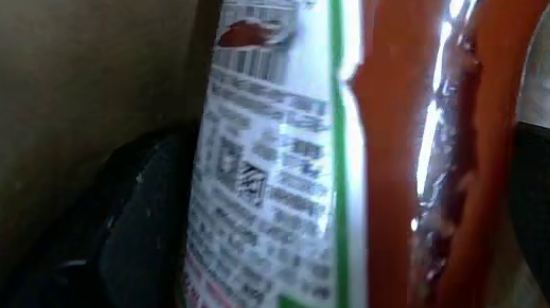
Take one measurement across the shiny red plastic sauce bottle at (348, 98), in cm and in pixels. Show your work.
Physical size ≈ 5.0 cm
Edge pixels: (211, 75), (512, 127)
Apparent size = √((512 - 211)² + (127 - 75)²) = 305 px
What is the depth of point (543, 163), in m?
0.07
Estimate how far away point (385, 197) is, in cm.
6.0
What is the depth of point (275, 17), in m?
0.06
